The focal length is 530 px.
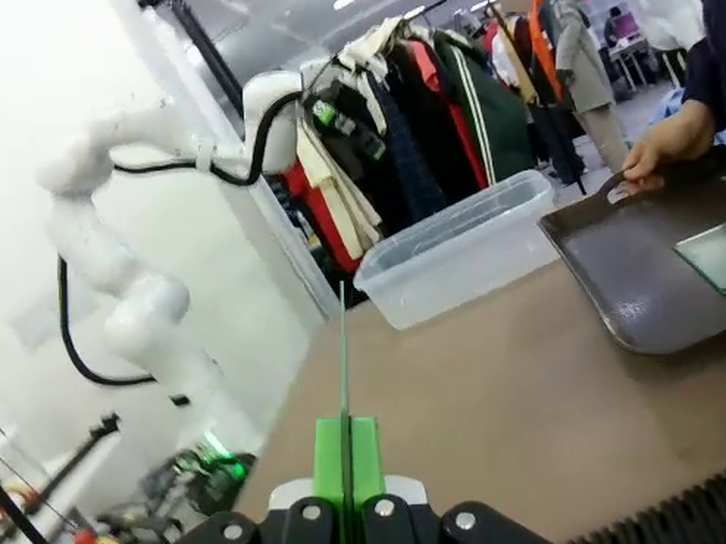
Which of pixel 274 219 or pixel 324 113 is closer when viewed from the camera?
pixel 324 113

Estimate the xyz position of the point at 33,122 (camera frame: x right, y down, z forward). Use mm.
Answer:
(-1404, -661, 1904)

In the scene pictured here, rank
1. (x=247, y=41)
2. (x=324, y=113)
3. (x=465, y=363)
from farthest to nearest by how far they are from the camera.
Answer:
(x=247, y=41), (x=324, y=113), (x=465, y=363)

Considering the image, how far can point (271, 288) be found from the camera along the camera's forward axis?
205.8cm

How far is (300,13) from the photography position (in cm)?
466.2

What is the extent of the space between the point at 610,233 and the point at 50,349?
246.7 cm

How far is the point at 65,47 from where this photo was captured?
5.915 feet

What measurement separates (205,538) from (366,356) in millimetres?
707

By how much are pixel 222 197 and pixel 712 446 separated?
74.15 inches

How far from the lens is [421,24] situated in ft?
6.310

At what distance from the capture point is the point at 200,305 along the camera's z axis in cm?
207.5

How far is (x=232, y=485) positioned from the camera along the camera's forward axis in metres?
0.876

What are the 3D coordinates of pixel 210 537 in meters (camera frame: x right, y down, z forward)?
(-0.031, 0.055, 0.097)

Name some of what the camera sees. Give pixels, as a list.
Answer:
- PCB (344,356)

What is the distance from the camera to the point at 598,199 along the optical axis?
2.072ft

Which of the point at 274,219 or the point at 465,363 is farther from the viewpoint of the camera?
the point at 274,219

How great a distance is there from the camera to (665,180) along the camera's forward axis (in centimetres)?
60.2

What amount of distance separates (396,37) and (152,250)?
1284 mm
